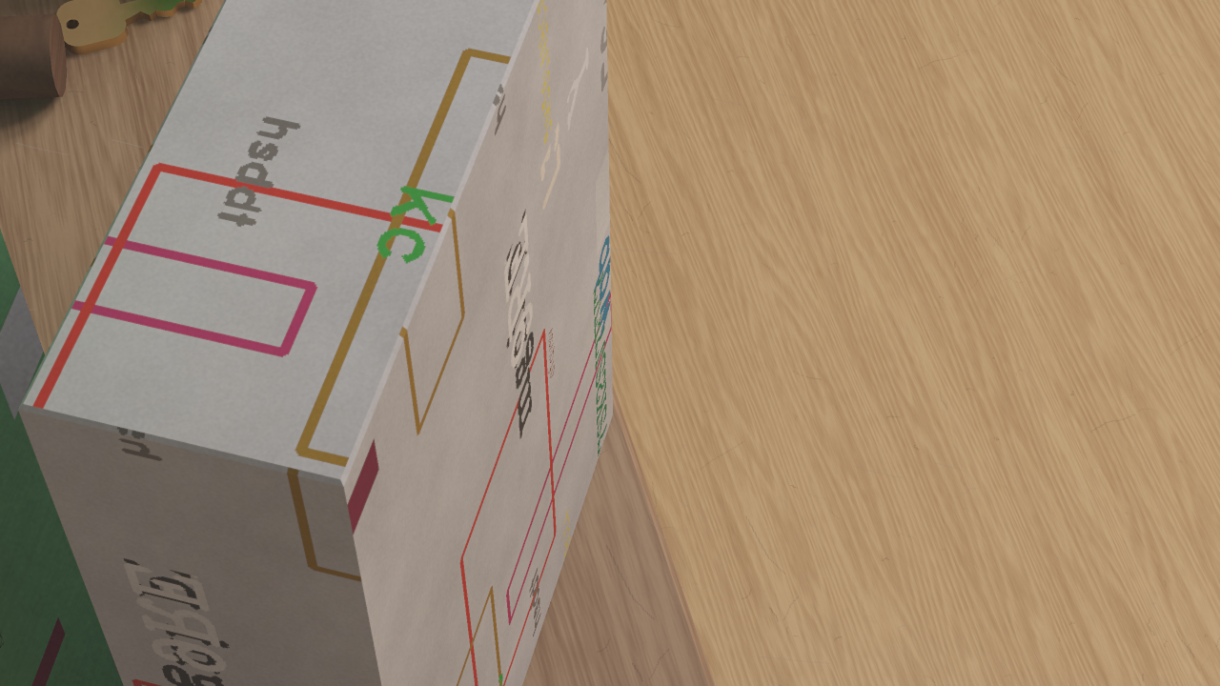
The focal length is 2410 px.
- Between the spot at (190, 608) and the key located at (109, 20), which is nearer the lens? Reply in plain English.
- The spot at (190, 608) is nearer the lens.
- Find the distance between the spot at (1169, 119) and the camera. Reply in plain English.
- It's roughly 151.0 cm from the lens.
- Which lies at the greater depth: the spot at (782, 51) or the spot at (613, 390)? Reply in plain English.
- Probably the spot at (782, 51).
